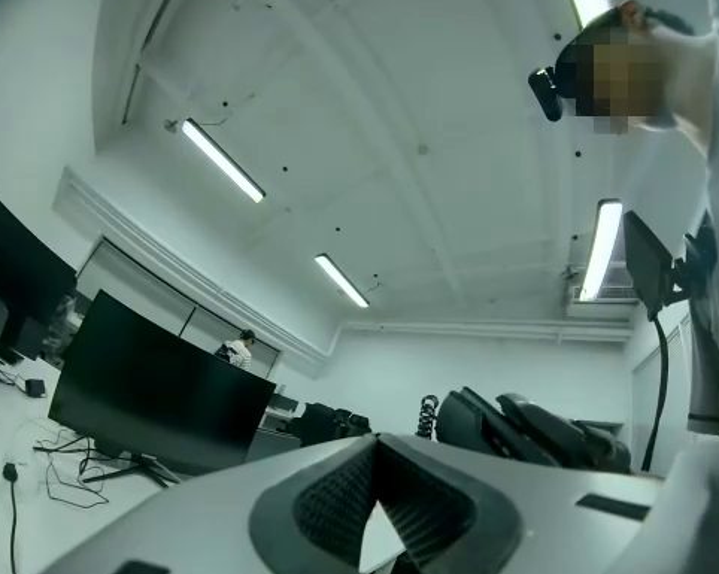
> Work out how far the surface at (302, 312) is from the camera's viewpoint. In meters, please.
That's 4.221 meters.
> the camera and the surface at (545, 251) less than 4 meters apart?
yes
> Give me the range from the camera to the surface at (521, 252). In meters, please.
2.515 meters or so.
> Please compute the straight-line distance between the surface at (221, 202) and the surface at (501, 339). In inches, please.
About 196.6 inches apart.
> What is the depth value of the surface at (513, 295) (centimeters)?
Somewhere near 310.9 centimeters.
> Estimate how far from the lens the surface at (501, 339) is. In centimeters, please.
Looks like 308.9 centimeters.
